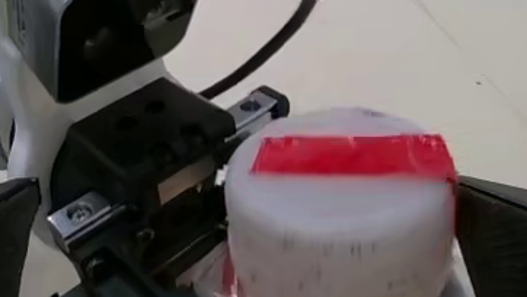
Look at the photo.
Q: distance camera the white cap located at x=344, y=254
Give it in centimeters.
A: Approximately 9.1 cm
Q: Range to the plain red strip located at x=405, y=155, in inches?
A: Approximately 3.9 in
